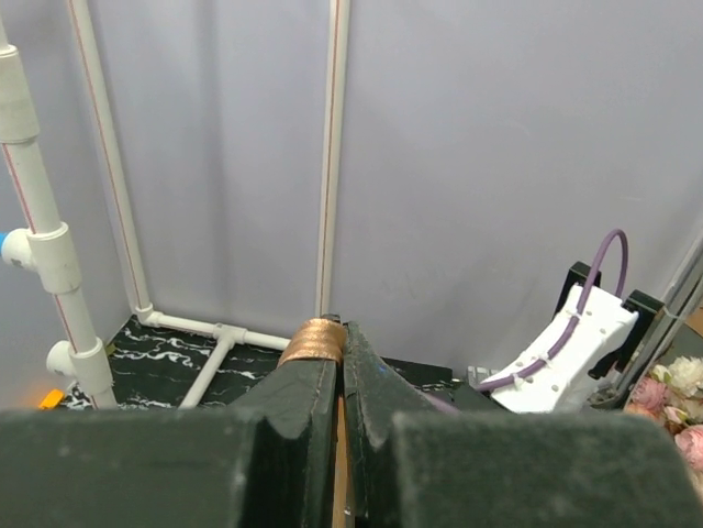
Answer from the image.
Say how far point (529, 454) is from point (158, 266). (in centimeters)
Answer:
100.4 cm
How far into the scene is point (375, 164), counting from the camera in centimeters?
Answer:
Depth: 75.3 cm.
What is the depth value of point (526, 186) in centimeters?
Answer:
The camera is 74.2 cm from point (526, 186).
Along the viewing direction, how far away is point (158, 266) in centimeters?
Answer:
Around 95.2 cm.
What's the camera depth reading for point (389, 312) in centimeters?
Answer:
93.1 cm or so.
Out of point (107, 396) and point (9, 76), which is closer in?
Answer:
Point (9, 76), I think.
